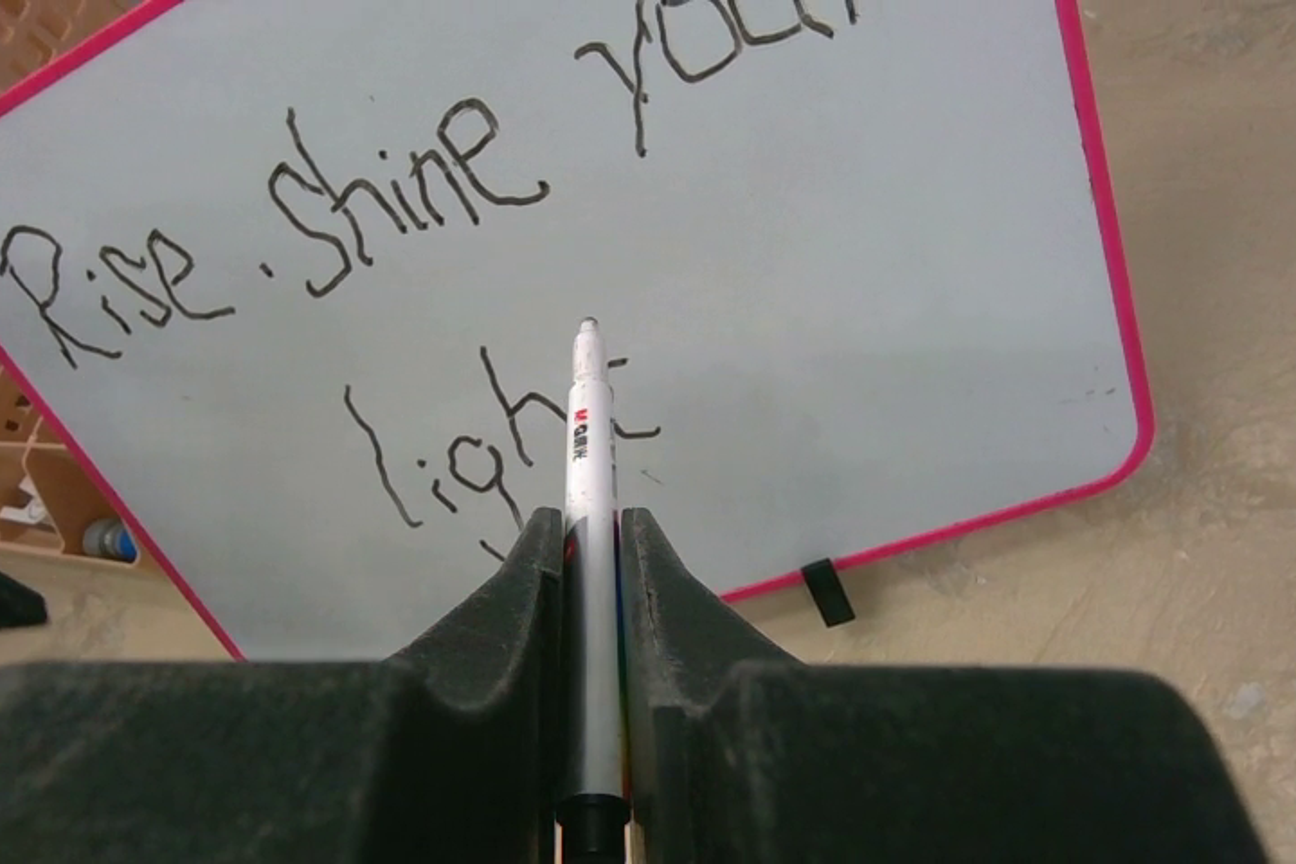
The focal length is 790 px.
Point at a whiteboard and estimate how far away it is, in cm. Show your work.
Location: (278, 229)
Opposite edges: (16, 372), (1106, 179)
Size in the image = sqrt((1106 - 16)**2 + (372 - 179)**2) = 1107 px
Real size ~ 42.0 cm
Distance = focal length * real size / size in the image = 790 * 42.0 / 1107 = 30.0 cm
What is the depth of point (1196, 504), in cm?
30.7
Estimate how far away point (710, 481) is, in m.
0.315
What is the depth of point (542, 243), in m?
0.279
